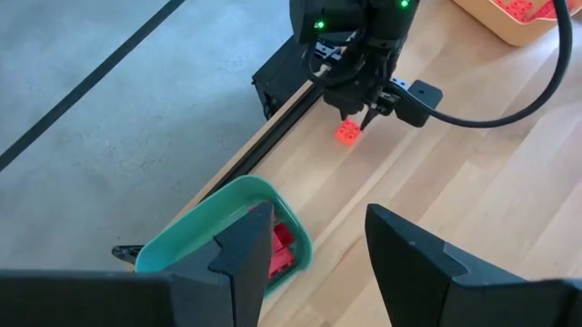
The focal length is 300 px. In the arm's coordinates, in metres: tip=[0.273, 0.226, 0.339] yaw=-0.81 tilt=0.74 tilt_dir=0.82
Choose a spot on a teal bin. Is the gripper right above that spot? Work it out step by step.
Teal bin: at (195, 222)
Spot straight below the gripper: (314, 269)
Offset right in the picture: about -0.163 m
Offset up in the picture: about 0.058 m
Picture right, in the arm's axes = (cos(yaw), sin(yaw)) = (cos(-0.81), sin(-0.81)) = (0.689, -0.724)
Picture up, in the arm's axes = (-sin(yaw), cos(yaw)) = (0.724, 0.689)
Move = offset right * picture right + offset up * picture up = -0.163 * (0.689, -0.724) + 0.058 * (0.724, 0.689) = (-0.070, 0.158) m
New position = tip + move = (0.273, 0.226) + (-0.070, 0.158) = (0.203, 0.384) m
Length of the move = sqrt((-0.070)^2 + 0.158^2) = 0.173 m
Lined up (within 0.02 m)? 0.173 >= 0.02, so no
